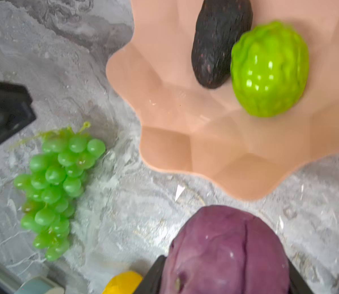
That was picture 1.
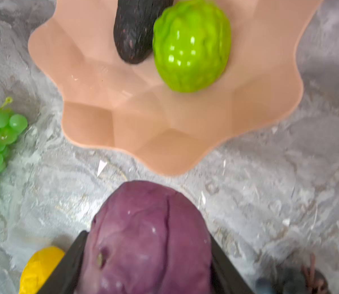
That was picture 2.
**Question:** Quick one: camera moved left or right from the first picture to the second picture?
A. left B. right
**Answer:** B

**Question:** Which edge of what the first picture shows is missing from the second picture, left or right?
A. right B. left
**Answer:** B

